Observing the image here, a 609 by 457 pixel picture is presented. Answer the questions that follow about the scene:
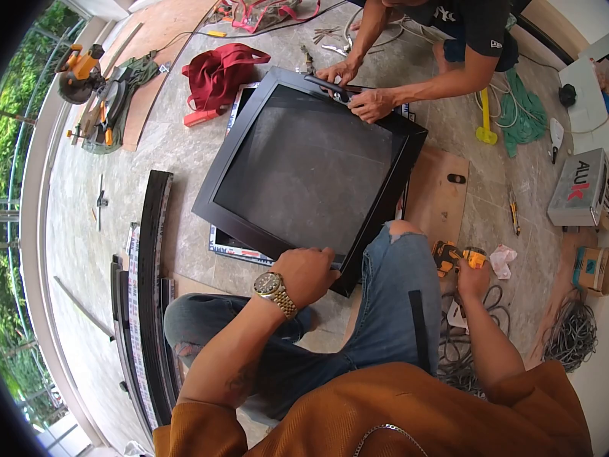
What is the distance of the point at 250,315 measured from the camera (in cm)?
30.0

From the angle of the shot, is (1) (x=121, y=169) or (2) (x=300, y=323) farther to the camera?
(1) (x=121, y=169)

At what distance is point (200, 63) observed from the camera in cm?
65.8

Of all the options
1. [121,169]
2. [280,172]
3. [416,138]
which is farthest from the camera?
[121,169]

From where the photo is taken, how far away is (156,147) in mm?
835

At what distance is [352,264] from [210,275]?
521mm

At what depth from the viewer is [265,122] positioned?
0.769 meters

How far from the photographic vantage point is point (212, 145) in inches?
31.25

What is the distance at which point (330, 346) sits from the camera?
2.487 ft

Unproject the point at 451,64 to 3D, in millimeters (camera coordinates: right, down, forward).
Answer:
(537, -630, 591)

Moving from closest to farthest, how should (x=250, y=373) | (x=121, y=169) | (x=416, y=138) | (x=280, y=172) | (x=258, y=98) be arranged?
1. (x=250, y=373)
2. (x=416, y=138)
3. (x=258, y=98)
4. (x=280, y=172)
5. (x=121, y=169)

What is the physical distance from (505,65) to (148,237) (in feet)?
4.189

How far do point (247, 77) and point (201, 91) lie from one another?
0.181 metres

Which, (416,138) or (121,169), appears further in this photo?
(121,169)

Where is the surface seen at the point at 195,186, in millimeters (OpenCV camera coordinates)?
(-413, -155, 806)

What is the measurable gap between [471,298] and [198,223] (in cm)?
88.4

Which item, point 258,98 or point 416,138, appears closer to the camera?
point 416,138

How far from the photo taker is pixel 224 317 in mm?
372

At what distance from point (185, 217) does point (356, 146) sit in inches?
26.41

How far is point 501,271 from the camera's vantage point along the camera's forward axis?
0.635 meters

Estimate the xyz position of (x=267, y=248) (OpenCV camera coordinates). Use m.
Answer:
(-0.107, 0.056, 0.665)

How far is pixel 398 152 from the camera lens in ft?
2.009

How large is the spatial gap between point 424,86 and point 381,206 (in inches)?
14.51
